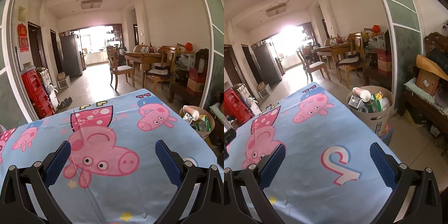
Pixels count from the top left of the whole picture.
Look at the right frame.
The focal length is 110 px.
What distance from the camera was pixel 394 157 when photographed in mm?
212

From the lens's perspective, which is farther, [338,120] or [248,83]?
[248,83]

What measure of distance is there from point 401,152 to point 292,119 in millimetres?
964

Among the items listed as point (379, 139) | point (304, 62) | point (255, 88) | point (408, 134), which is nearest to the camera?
point (379, 139)

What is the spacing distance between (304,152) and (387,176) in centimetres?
25.2

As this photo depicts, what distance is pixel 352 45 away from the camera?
179.7 cm

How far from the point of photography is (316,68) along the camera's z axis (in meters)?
2.118

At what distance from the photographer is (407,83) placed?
0.882m

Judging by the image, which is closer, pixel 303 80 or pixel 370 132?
pixel 370 132

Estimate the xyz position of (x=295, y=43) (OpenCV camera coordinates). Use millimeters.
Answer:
(-1973, -3518, 4307)

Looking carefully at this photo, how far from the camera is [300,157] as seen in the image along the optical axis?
0.264 m

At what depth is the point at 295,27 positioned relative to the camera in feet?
11.846

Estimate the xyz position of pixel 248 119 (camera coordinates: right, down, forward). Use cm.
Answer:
(-131.5, 10.1, 119.4)

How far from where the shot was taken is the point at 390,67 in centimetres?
108.8

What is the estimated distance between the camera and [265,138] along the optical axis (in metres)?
0.343

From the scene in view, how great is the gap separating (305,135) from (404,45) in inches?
44.81

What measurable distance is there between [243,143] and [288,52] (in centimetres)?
560.6

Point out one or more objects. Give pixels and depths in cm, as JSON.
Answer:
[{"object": "beige wastebasket", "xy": [381, 119], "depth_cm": 40.7}, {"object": "cartoon-pig tablecloth", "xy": [305, 134], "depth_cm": 32.4}]
